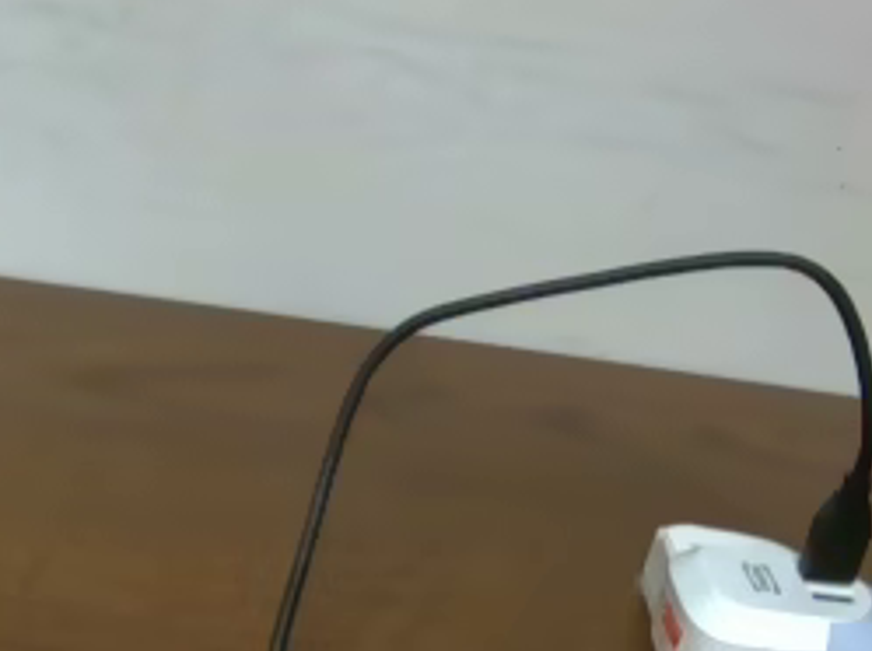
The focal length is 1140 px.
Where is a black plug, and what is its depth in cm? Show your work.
Position in the image: (838, 544)
Opposite edges: (823, 583), (859, 473)
Apparent span = sqrt((859 - 823)**2 + (583 - 473)**2) = 116 px
Actual span ~ 3.6 cm
Distance from the camera = focal length * actual span / apparent span = 1140 * 3.6 / 116 = 35.4 cm
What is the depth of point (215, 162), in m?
0.580
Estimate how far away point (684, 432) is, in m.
0.556
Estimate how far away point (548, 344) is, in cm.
62.3
